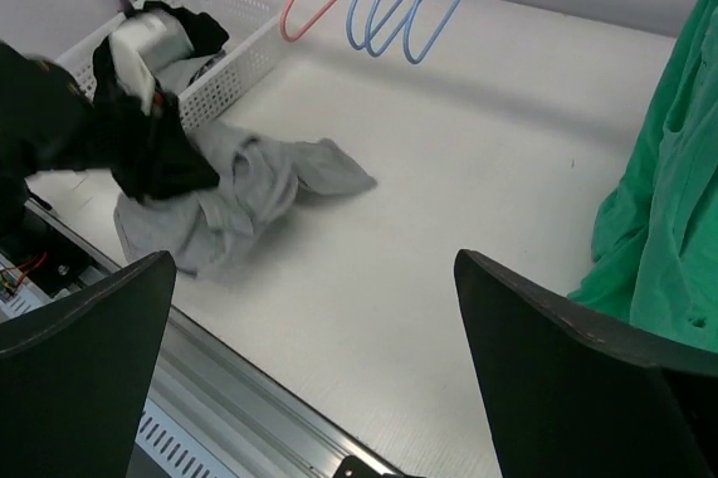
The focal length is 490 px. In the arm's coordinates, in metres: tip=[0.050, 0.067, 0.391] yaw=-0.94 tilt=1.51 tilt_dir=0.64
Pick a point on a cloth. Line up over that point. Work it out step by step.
Cloth: at (651, 278)
Spot straight below the gripper: (386, 460)
Error right in the image ≈ 0.192 m
Error up in the image ≈ 0.075 m
Image right, in the arm's axes = (cos(yaw), sin(yaw)) = (cos(-0.94), sin(-0.94)) = (0.590, -0.808)
Image up, in the arm's axes = (-sin(yaw), cos(yaw)) = (0.808, 0.590)
Move = error right · image right + error up · image up = 0.192 · (0.590, -0.808) + 0.075 · (0.808, 0.590) = (0.174, -0.111) m
Target = tip + move = (0.050, 0.067) + (0.174, -0.111) = (0.224, -0.044) m
Length of the move = √(0.174² + (-0.111)²) = 0.206 m
Lined up before moving (within 0.02 m)? 0.206 ≥ 0.02, so no
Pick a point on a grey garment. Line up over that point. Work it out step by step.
Grey garment: at (208, 228)
Spot straight below the gripper: (386, 460)
Error right in the image ≈ -0.147 m
Error up in the image ≈ 0.184 m
Image right, in the arm's axes = (cos(yaw), sin(yaw)) = (cos(-0.94), sin(-0.94)) = (0.590, -0.808)
Image up, in the arm's axes = (-sin(yaw), cos(yaw)) = (0.808, 0.590)
Move = error right · image right + error up · image up = -0.147 · (0.590, -0.808) + 0.184 · (0.808, 0.590) = (0.062, 0.227) m
Target = tip + move = (0.050, 0.067) + (0.062, 0.227) = (0.112, 0.294) m
Length of the move = √(0.062² + 0.227²) = 0.235 m
Lined up before moving (within 0.02 m)? 0.235 ≥ 0.02, so no
